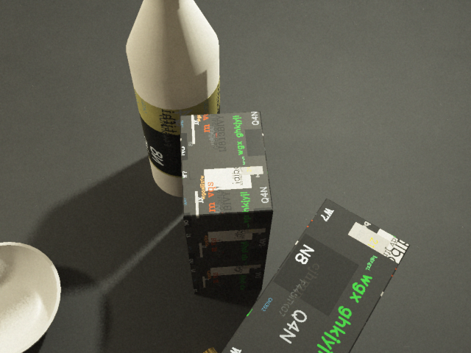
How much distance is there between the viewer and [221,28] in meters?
0.735

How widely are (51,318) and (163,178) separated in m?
0.173

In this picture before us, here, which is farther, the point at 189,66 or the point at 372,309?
the point at 189,66

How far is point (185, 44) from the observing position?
430 millimetres

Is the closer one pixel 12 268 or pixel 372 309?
pixel 372 309

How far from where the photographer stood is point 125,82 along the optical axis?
26.98 inches

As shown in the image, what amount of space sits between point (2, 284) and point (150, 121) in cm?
21.8

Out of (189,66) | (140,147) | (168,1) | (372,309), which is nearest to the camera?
(372,309)

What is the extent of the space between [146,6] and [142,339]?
29.7cm

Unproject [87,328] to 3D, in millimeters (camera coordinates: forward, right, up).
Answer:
(528, -138, -142)

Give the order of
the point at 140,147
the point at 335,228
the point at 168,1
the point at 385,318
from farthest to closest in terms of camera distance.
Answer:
the point at 140,147, the point at 385,318, the point at 168,1, the point at 335,228

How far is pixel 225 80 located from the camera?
689mm

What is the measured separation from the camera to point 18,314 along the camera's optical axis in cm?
53.0

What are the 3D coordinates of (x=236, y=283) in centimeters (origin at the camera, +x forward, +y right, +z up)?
(53.0, 0.1, -10.0)

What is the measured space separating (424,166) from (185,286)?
294 mm

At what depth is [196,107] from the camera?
1.577 ft

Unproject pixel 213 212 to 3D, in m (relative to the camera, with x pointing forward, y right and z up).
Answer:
(0.409, -0.016, -0.026)

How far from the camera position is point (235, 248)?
463mm

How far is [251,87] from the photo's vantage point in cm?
68.4

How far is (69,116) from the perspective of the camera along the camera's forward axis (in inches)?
25.88

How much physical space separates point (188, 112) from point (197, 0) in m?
0.336

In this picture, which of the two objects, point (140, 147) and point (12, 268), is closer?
point (12, 268)

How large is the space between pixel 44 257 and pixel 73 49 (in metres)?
0.300
